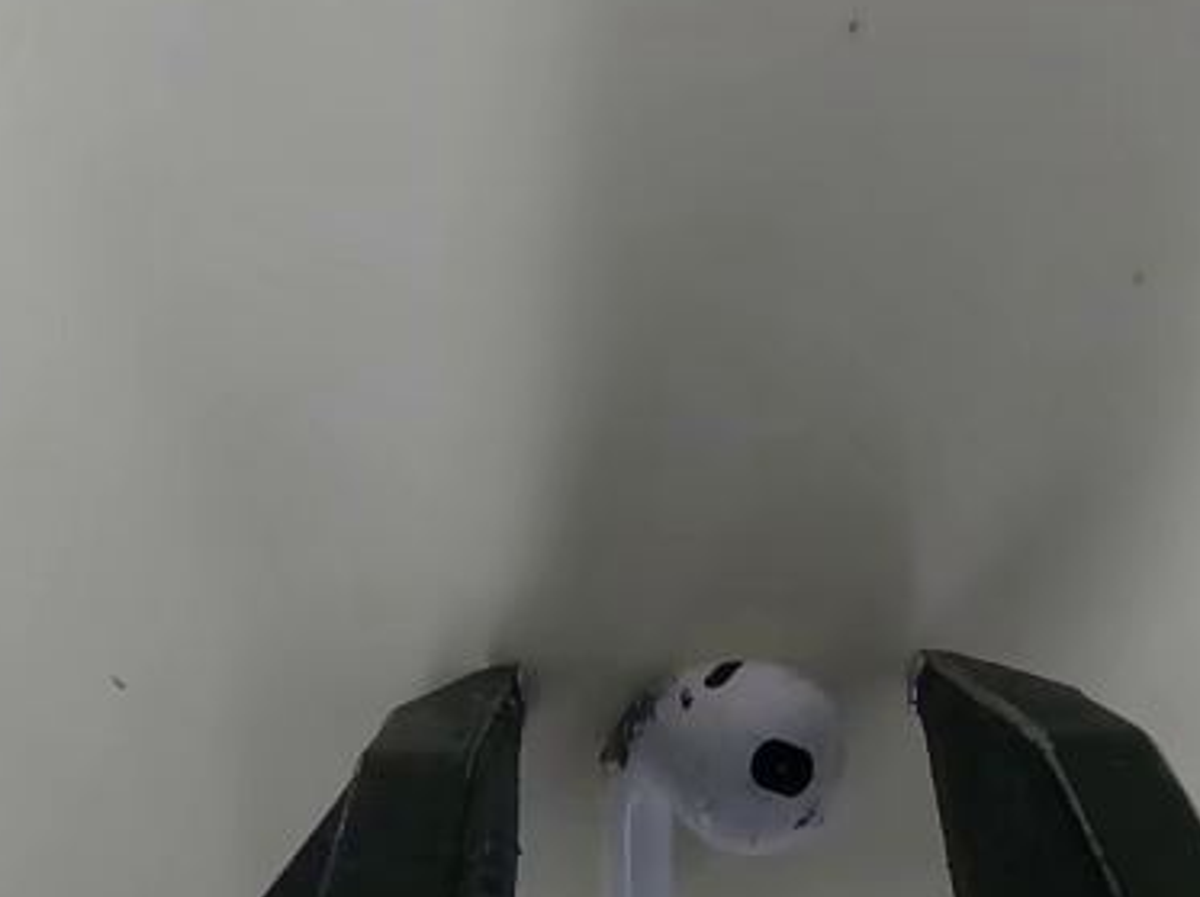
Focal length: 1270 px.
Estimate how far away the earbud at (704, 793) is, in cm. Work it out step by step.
Actual size ≈ 1.5 cm
Opposite edges: (637, 699), (748, 853)
Size in pixels = √((748 − 637)² + (853 − 699)²) = 190 px
Depth = focal length × actual size ÷ size in pixels = 1270 × 1.5 ÷ 190 = 10.0 cm
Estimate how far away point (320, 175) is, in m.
0.09
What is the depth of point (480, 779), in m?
0.08
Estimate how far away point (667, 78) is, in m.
0.09
